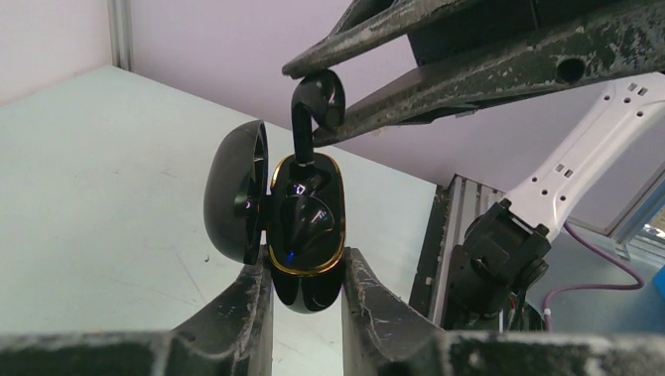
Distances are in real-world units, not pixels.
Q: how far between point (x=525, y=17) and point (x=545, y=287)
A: Around 0.583 metres.
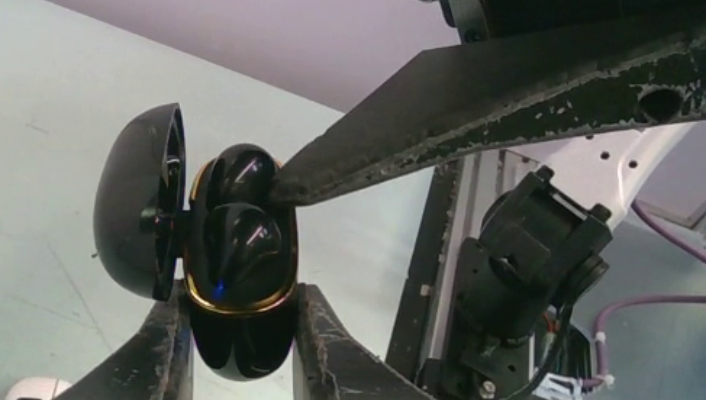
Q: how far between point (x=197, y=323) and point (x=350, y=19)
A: Around 0.698 metres.
